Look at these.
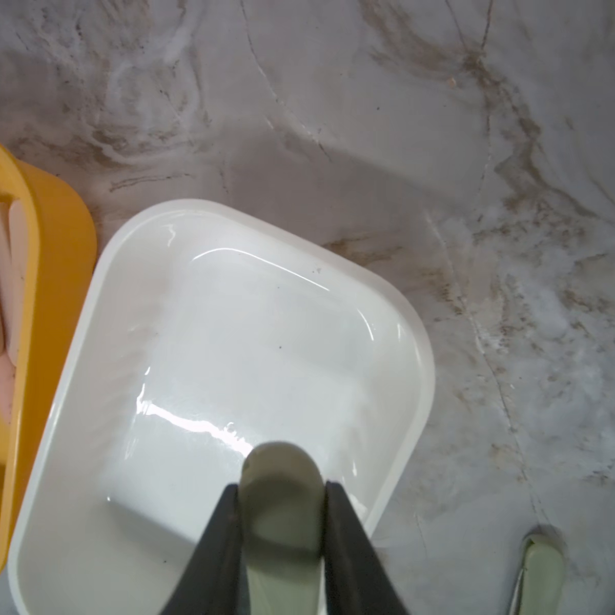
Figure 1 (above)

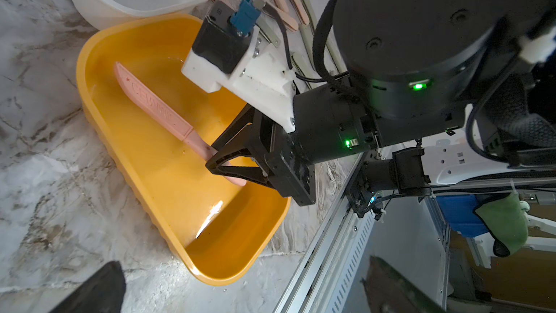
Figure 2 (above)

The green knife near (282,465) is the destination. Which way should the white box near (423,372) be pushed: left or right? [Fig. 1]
Left
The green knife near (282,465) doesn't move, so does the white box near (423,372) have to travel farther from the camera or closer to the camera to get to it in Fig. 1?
Closer
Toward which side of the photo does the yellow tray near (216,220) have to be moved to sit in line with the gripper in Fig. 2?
Right
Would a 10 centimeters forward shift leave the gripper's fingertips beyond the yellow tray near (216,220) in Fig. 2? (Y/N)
N
